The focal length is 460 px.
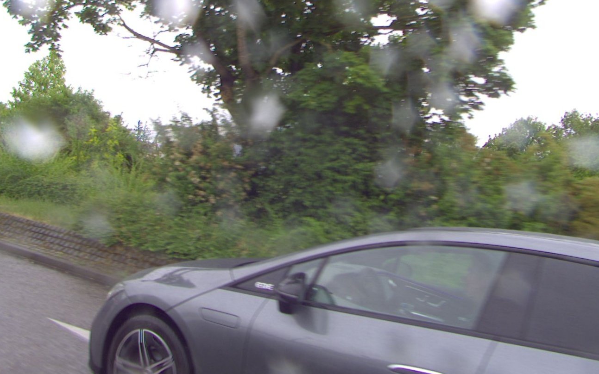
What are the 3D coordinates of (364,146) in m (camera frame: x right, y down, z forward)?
(1.04, -0.63, 7.44)

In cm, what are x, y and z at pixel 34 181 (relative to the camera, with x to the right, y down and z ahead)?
(-699, -14, 1169)

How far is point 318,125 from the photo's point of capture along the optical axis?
317 inches

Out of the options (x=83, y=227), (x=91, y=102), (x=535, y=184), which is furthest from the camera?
(x=91, y=102)

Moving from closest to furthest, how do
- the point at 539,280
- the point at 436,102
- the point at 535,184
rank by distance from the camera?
the point at 539,280
the point at 535,184
the point at 436,102

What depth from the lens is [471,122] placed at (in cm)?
803

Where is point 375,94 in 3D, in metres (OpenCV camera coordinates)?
(1.14, -1.34, 6.92)

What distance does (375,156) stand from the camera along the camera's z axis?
7311 mm

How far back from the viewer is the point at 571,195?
693 cm

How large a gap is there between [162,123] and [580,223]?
734cm

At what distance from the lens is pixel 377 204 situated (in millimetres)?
7152

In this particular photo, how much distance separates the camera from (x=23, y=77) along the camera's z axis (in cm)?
4085

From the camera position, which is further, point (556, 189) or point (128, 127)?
point (128, 127)

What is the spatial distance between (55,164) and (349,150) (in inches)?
426

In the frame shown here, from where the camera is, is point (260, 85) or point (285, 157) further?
point (260, 85)

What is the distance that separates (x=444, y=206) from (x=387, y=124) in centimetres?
156

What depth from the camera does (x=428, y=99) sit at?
24.4ft

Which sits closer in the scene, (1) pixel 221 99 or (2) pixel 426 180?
(2) pixel 426 180

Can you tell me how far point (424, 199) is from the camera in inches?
280

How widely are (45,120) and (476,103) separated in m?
16.9

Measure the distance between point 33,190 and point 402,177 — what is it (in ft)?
31.0

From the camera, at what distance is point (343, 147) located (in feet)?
23.2

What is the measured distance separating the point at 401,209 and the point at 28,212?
729 cm
